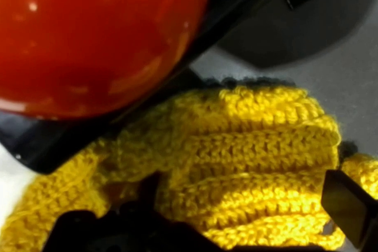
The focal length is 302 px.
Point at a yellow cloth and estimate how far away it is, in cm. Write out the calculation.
Pixel: (254, 152)
Opposite edges: (15, 206), (338, 158)
Size in pixels = sqrt((338 - 15)^2 + (206 - 158)^2) = 327 px
Real size ≈ 18.7 cm
Distance = focal length * real size / size in pixels = 302 * 18.7 / 327 = 17.3 cm
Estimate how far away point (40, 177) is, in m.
0.18
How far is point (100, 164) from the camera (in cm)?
15.9
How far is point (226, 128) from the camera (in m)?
0.17
